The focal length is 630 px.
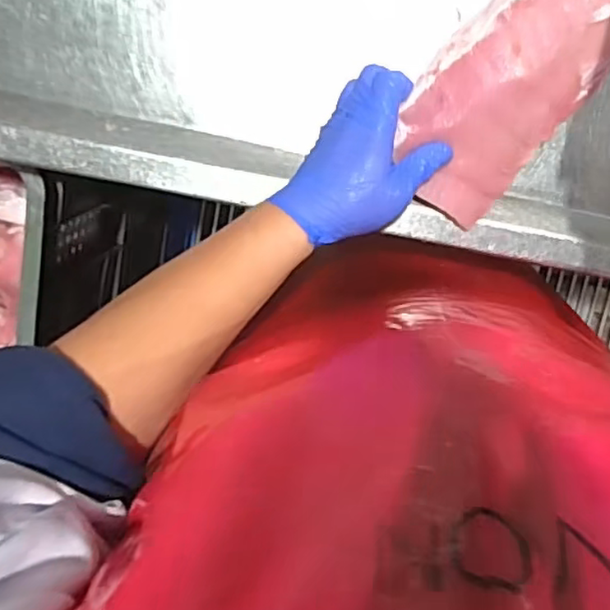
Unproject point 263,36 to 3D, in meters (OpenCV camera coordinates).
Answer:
(-0.031, -0.218, 0.492)

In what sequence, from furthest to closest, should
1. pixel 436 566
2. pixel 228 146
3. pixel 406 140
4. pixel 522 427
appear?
pixel 228 146, pixel 406 140, pixel 522 427, pixel 436 566

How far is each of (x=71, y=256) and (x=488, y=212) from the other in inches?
19.70

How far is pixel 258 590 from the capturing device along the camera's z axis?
8.94 inches

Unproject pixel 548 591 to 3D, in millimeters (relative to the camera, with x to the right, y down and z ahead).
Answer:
(85, 96, 223)

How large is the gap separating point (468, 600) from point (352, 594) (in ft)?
0.126

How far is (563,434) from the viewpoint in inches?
12.10

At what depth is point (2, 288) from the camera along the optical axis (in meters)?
0.759

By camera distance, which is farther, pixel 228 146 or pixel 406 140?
pixel 228 146

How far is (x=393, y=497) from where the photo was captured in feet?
0.854

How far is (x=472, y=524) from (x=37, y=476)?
21.4 cm

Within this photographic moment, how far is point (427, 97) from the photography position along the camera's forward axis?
0.444 metres

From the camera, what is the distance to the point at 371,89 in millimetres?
432

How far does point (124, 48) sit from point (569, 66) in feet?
1.141

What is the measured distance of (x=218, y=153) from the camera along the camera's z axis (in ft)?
1.676

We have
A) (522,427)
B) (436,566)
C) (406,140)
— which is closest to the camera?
(436,566)

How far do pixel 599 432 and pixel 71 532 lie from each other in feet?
0.831

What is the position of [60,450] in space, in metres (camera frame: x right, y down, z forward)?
(-0.117, 0.068, 0.357)

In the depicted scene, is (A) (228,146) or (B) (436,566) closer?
(B) (436,566)

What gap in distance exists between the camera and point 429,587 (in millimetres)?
226

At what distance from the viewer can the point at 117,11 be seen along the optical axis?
0.493 m

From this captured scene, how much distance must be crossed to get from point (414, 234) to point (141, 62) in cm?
25.8
